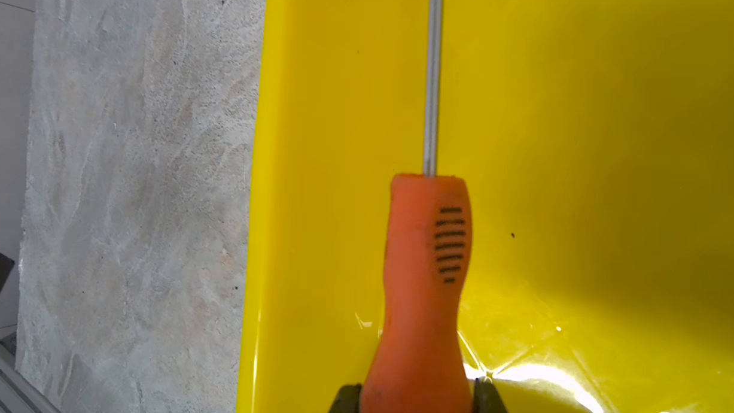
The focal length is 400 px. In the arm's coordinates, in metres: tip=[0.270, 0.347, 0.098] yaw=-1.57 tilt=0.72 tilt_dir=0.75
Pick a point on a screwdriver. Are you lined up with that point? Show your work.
Screwdriver: at (414, 391)
Spot straight below the gripper: (523, 303)
Error right in the image ≈ 0.009 m (measured parallel to the ground, though from here the point appears left of the landing spot)
Error up in the image ≈ 0.011 m (measured parallel to the ground, though from here the point appears below the landing spot)
Image right, in the arm's axes = (cos(yaw), sin(yaw)) = (cos(-1.57), sin(-1.57)) = (0.001, -1.000)
Image up, in the arm's axes = (-sin(yaw), cos(yaw)) = (1.000, 0.001)
Move = error right * image right + error up * image up = 0.009 * (0.001, -1.000) + 0.011 * (1.000, 0.001) = (0.011, -0.009) m
Goal = tip + move = (0.270, 0.347) + (0.011, -0.009) = (0.281, 0.338) m
Distance to move = sqrt(0.011^2 + (-0.009)^2) = 0.014 m
Lined up (within 0.02 m)? 0.014 < 0.02, so yes
